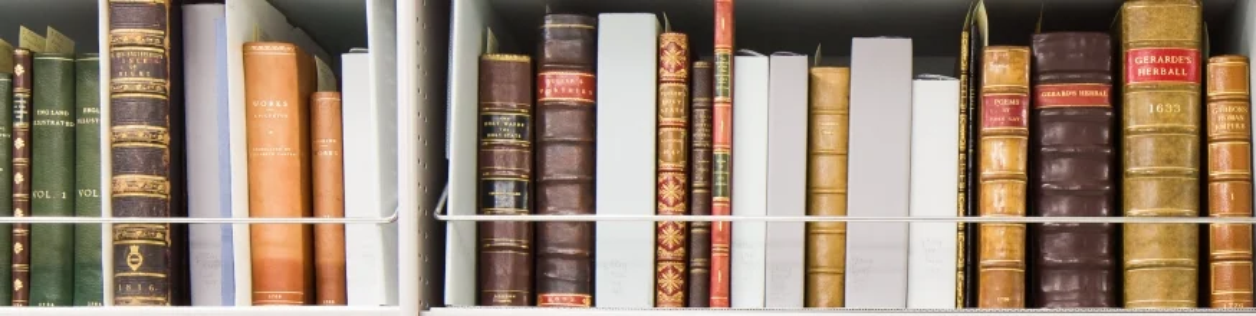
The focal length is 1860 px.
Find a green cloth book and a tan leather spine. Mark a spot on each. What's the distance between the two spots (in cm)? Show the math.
Green cloth book: pixel (53, 180), depth ≈ 200.7 cm
Tan leather spine: pixel (279, 168), depth ≈ 198.2 cm
Difference across the image ≈ 24.9 cm
Depth difference = 200.7 - 198.2 = 2.5 cm
Straight-line distance = √(difference across the image² + depth difference²) = √(24.9² + 2.5²) = 25.0 cm
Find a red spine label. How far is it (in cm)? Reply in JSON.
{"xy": [1161, 65], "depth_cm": 195.1}
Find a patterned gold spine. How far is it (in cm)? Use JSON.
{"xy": [671, 170], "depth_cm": 199.0}
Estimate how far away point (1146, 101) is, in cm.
194.9
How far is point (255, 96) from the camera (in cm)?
198.4
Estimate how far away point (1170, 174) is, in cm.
194.6
